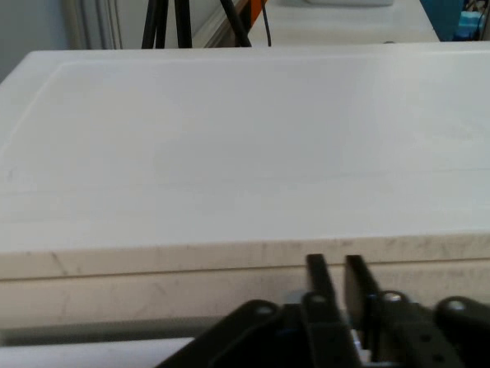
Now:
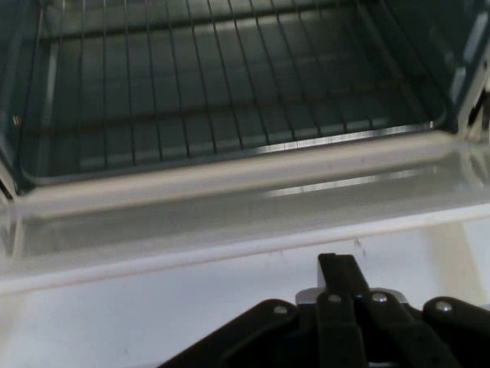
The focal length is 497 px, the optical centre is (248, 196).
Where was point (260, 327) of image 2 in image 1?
on the gripper
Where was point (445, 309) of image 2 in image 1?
on the gripper
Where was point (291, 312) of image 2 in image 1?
on the gripper
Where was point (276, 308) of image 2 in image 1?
on the gripper
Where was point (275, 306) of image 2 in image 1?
on the gripper
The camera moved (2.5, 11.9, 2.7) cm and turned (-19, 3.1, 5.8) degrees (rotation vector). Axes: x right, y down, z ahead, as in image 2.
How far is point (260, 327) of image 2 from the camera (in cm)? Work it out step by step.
Same point in image 1: it moves with the camera, so can't triangulate
Depth by eye ≈ 12.6 cm
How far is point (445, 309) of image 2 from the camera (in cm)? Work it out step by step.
Same point in image 1: it moves with the camera, so can't triangulate
Depth by eye ≈ 13.3 cm
